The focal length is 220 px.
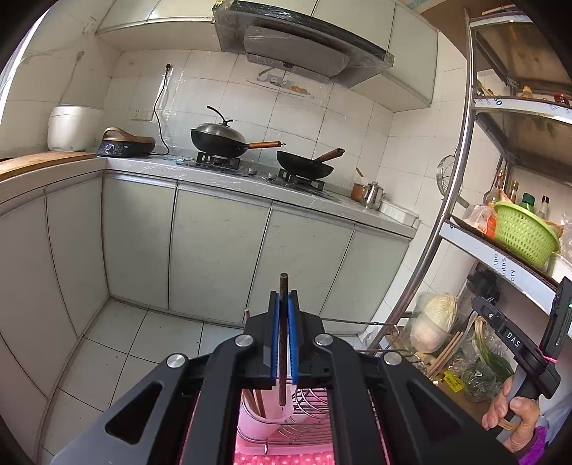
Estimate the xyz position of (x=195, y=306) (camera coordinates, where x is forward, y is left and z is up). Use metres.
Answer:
(1.020, 0.449, -0.322)

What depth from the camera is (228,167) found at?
102.2cm

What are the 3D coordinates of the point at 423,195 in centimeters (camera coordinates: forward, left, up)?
(102.3, -76.6, 26.1)

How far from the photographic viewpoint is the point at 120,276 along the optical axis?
88.7 cm

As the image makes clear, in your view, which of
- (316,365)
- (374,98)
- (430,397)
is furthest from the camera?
(374,98)

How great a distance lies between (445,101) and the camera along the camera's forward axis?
80.8 centimetres

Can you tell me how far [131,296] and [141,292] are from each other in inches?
3.35

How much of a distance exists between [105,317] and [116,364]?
310 millimetres

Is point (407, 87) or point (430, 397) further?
point (407, 87)

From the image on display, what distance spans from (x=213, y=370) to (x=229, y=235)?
866 millimetres

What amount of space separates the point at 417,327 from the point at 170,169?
0.992 meters

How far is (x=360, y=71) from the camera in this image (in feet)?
3.079

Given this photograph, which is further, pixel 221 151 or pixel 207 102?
pixel 207 102

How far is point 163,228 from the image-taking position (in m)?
0.839

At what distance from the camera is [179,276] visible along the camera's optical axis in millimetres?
937

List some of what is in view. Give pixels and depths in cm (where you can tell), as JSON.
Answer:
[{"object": "pink cup", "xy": [269, 411], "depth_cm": 20.4}, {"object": "dark wooden chopstick", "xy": [283, 343]}, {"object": "pink dotted cloth", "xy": [286, 460]}]

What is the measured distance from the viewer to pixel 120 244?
2.705 feet

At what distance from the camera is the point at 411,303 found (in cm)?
60.1
